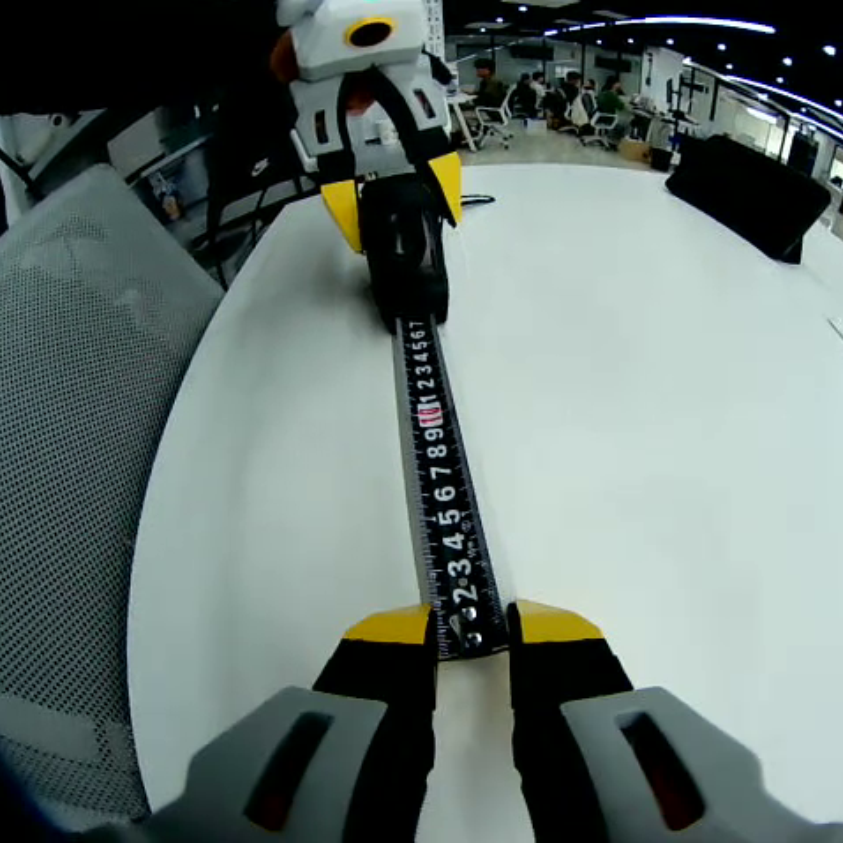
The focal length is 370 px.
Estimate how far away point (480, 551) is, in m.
0.123
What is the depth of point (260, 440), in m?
0.178
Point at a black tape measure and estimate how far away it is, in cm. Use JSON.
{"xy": [450, 542], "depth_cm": 12.6}
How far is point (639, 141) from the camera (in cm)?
279.4
